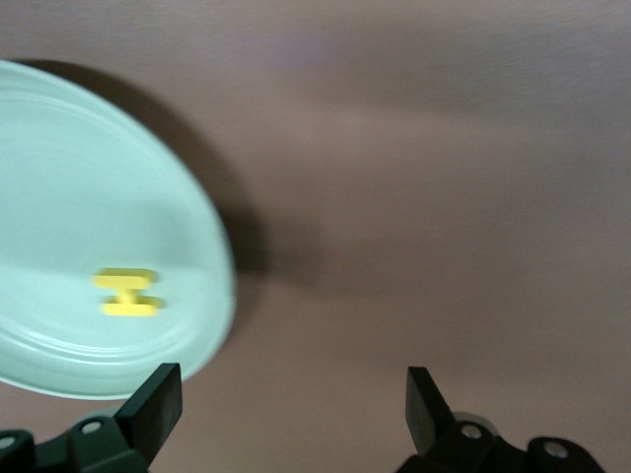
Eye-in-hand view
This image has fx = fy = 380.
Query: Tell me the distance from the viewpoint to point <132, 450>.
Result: 8.9 cm
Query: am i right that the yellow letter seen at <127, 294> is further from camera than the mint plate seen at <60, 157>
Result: yes
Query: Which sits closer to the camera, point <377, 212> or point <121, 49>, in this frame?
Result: point <121, 49>
